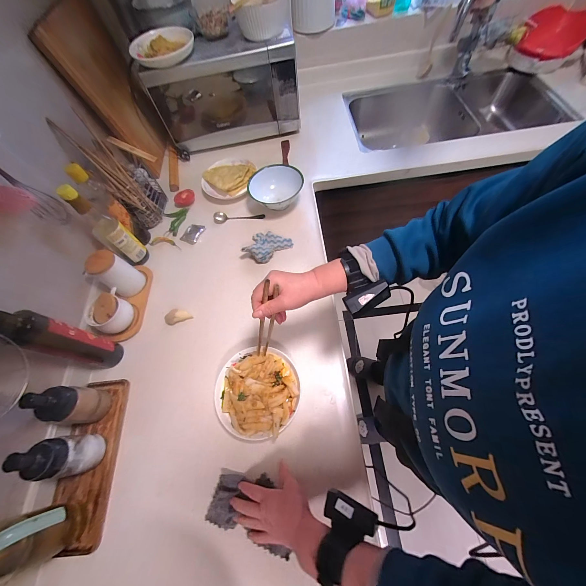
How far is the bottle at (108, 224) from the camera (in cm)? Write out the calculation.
Opposite edges: (57, 192), (147, 260)
Actual span ≈ 28.2 cm
Span in the image = √((147 - 57)² + (260 - 192)²) = 113 px
Focal length ≈ 250 px
Distance = focal length · actual span / span in the image = 250 · 28.2 / 113 = 62.4 cm
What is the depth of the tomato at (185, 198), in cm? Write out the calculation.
Opposite edges: (173, 198), (195, 198)
Actual span ≈ 6.9 cm
Span in the image = 195 - 173 = 22 px
Distance = focal length · actual span / span in the image = 250 · 6.9 / 22 = 78.4 cm
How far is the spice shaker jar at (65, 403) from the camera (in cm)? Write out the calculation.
Opposite edges: (18, 406), (111, 406)
Actual span ≈ 17.8 cm
Span in the image = 111 - 18 = 93 px
Distance = focal length · actual span / span in the image = 250 · 17.8 / 93 = 47.8 cm
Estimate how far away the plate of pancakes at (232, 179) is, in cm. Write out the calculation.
Opposite edges: (202, 174), (253, 174)
Actual span ≈ 16.8 cm
Span in the image = 253 - 202 = 51 px
Distance = focal length · actual span / span in the image = 250 · 16.8 / 51 = 82.4 cm
